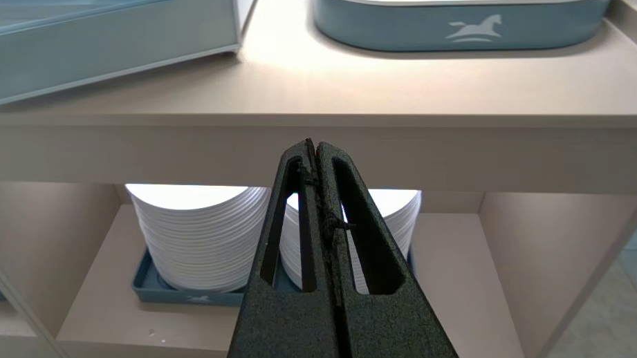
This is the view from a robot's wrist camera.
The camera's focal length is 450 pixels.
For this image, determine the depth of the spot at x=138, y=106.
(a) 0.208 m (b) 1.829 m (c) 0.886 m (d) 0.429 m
d
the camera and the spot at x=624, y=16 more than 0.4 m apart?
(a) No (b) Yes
b
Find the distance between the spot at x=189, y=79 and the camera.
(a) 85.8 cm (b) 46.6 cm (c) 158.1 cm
b
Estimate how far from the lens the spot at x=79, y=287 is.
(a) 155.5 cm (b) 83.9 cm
b
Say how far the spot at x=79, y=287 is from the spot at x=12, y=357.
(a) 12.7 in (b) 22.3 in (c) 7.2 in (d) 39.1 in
c
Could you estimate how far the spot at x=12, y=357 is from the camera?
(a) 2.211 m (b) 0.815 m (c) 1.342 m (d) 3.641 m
b
